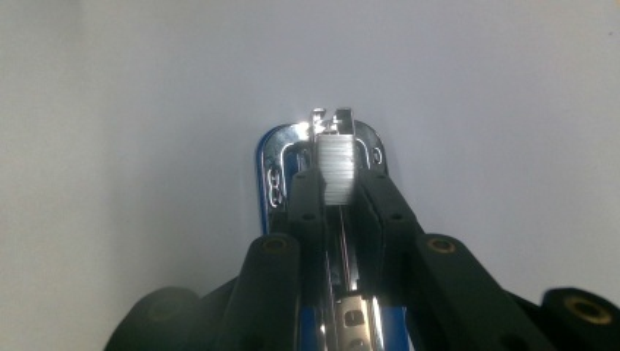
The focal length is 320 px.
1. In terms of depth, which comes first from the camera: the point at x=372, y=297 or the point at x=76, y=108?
The point at x=372, y=297
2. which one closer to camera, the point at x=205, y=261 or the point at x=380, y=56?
The point at x=205, y=261
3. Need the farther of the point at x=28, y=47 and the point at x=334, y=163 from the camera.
The point at x=28, y=47
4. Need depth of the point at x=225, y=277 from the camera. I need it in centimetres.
Roughly 13.6 cm
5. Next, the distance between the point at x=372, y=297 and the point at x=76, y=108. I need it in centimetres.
Roughly 15.0 cm
